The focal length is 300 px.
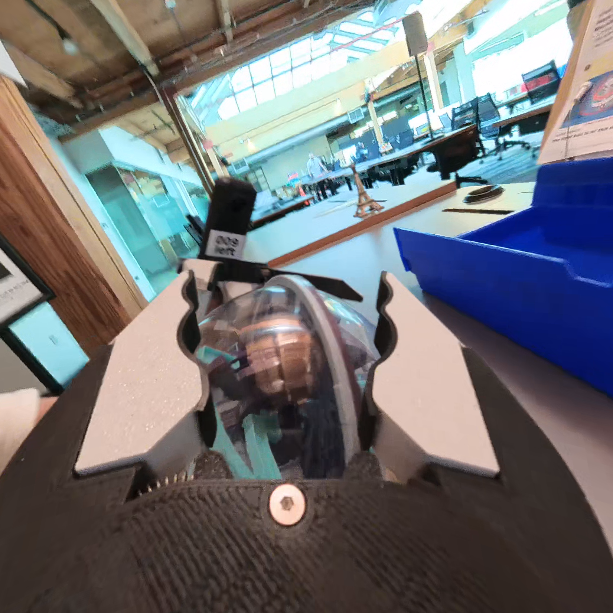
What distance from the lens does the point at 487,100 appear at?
161.63 inches

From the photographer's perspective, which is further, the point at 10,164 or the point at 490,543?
the point at 10,164

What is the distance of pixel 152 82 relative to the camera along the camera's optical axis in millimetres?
4272

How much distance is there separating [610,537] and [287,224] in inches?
62.18

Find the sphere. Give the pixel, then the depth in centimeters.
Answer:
(286, 368), 13.9 centimeters

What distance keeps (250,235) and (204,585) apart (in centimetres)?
186.8

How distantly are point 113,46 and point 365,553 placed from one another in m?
5.75

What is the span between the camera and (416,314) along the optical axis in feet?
0.34

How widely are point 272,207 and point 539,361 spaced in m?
3.62

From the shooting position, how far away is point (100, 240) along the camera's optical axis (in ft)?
2.79

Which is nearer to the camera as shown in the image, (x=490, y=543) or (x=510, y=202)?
(x=490, y=543)

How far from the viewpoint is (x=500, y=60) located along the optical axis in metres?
4.87

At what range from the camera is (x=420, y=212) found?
869mm

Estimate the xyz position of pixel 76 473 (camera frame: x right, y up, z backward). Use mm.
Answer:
(-45, -32, -56)

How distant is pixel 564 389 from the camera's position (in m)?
0.24

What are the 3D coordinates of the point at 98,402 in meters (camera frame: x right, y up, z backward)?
(-0.049, -0.022, -0.068)

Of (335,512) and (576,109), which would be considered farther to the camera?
(576,109)

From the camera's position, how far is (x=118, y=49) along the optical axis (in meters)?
3.82

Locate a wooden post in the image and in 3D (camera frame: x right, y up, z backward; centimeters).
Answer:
[19, 194], at (-72.3, 28.5, -69.0)
